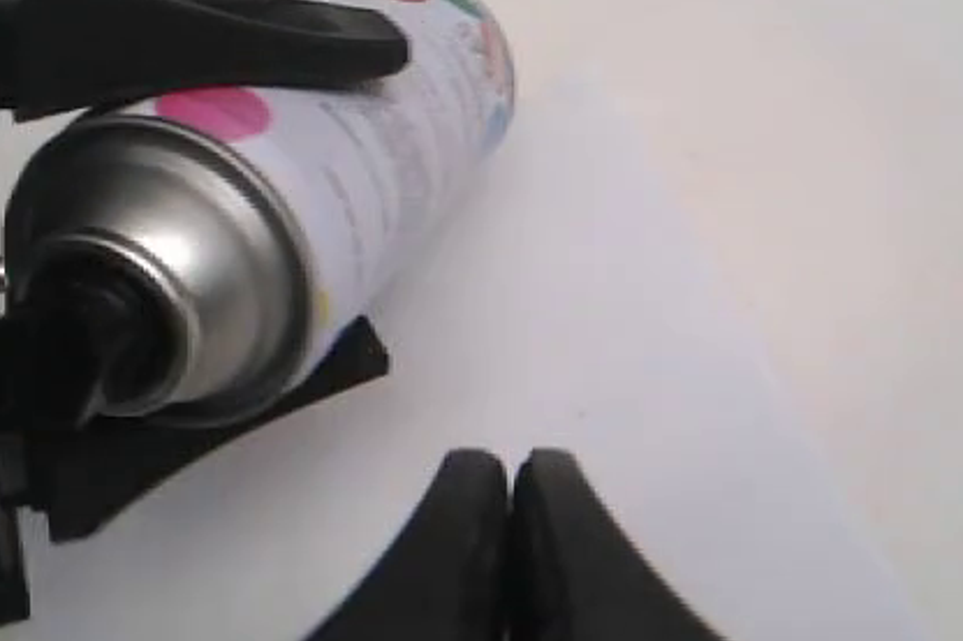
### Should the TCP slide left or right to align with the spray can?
Left

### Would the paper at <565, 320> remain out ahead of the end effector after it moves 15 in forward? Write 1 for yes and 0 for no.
0

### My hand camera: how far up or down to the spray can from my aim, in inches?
0.4 in up

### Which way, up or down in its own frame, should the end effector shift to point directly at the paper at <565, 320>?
Down

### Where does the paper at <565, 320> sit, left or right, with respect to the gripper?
Right

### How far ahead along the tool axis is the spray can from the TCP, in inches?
Approx. 3.4 in

